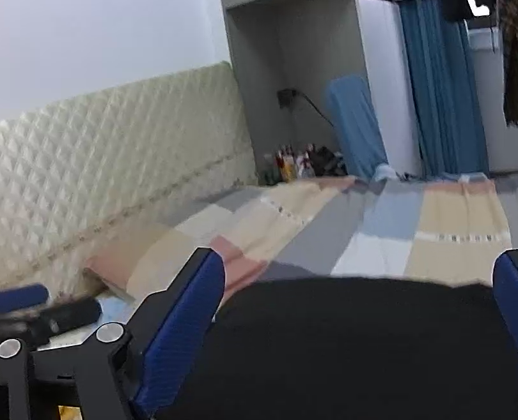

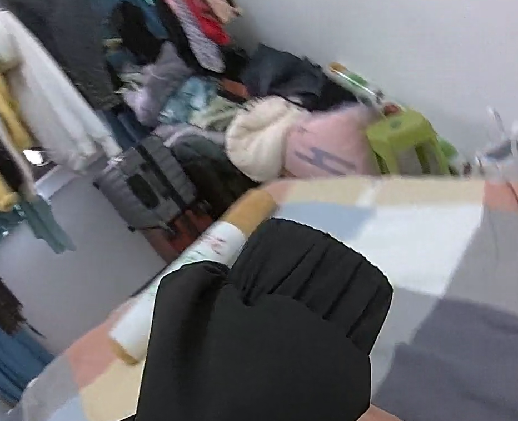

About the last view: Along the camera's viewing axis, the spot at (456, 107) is 1212 mm out.
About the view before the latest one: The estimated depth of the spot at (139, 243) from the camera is 1021 mm.
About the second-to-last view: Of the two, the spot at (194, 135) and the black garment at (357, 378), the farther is the spot at (194, 135).
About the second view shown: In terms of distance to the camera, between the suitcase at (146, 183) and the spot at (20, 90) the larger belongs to the suitcase at (146, 183).
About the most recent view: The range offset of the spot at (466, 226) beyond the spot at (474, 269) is 62 mm.
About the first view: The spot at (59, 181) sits 955 mm from the camera.
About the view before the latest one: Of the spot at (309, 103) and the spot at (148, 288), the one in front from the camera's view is the spot at (148, 288).
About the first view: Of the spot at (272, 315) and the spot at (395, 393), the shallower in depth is the spot at (395, 393).
